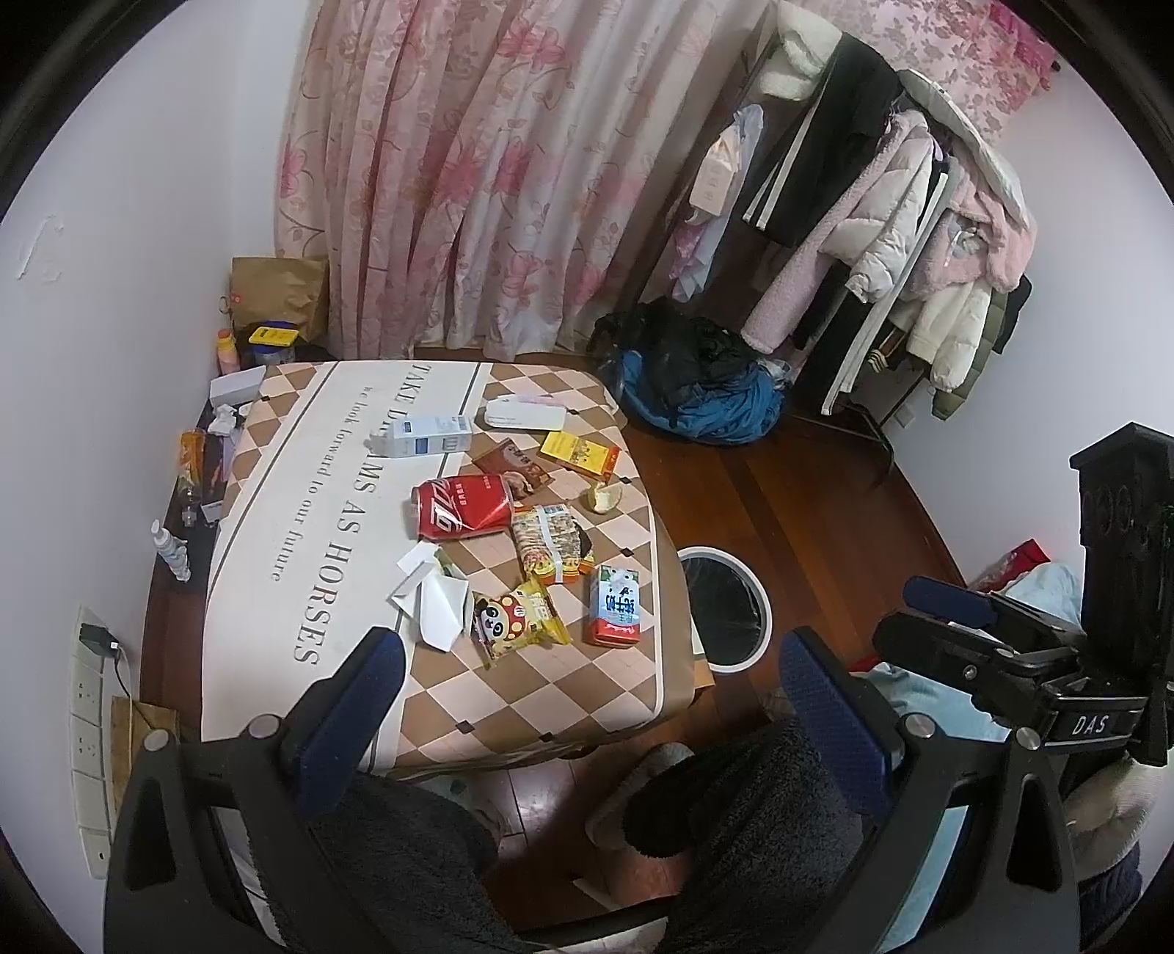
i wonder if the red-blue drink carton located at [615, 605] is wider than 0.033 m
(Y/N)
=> Y
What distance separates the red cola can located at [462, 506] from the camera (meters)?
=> It's roughly 0.47 m from the lens.
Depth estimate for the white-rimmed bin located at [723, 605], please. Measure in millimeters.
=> It's about 865 mm away.
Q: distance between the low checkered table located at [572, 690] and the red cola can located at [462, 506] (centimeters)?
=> 22 cm
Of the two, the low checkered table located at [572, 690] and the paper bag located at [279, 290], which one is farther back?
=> The paper bag sits farther back.
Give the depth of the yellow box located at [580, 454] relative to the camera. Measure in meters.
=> It's 0.62 m away.
